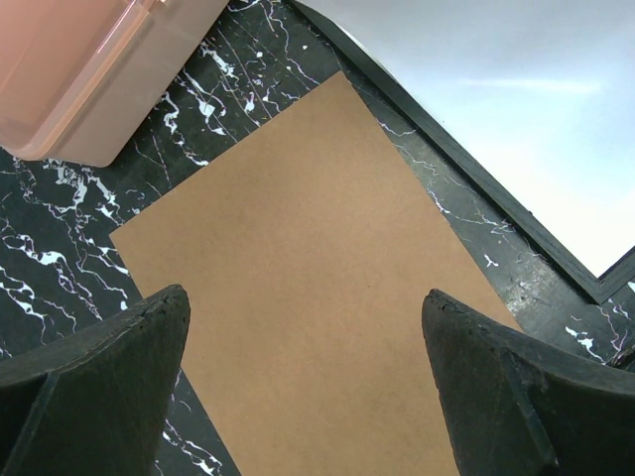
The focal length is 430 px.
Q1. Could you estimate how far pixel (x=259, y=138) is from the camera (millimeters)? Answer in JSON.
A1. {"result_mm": 443}

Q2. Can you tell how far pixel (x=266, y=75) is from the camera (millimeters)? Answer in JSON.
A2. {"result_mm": 447}

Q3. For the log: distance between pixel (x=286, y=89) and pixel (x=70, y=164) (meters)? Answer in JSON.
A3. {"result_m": 0.259}

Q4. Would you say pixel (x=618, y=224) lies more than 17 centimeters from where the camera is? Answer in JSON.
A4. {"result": true}

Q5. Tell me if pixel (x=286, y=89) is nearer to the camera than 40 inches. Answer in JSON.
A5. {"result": true}

